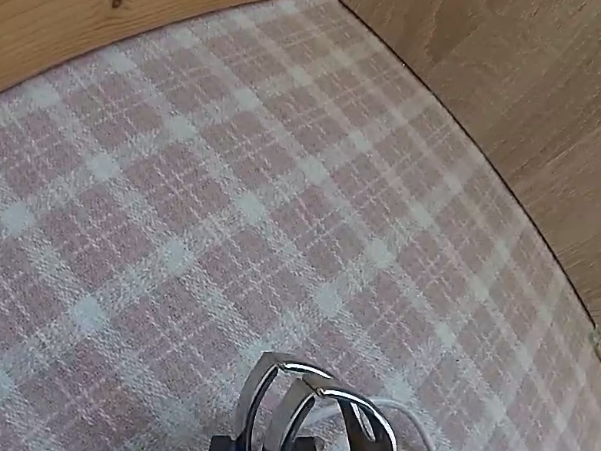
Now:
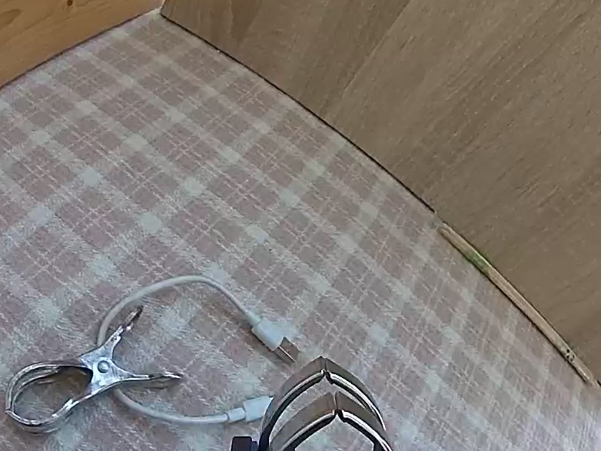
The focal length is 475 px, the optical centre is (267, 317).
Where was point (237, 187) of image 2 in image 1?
[429, 265]
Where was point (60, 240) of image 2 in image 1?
[203, 304]
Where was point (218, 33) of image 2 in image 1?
[409, 43]
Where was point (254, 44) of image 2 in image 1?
[453, 72]
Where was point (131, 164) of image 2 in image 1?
[305, 201]
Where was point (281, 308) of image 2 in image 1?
[457, 438]
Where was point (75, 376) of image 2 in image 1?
out of view
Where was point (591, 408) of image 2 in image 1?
out of view
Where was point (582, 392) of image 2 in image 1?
out of view
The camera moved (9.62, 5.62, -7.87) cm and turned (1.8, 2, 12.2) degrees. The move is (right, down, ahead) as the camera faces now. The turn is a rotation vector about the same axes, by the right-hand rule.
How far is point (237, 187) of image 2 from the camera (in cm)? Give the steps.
Match in image 1: (429, 265)
Lens distortion: too large to triangulate
Depth ≈ 34.0 cm
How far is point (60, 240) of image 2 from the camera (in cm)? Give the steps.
Match in image 1: (203, 304)
Lens distortion: too large to triangulate
Depth ≈ 27.5 cm
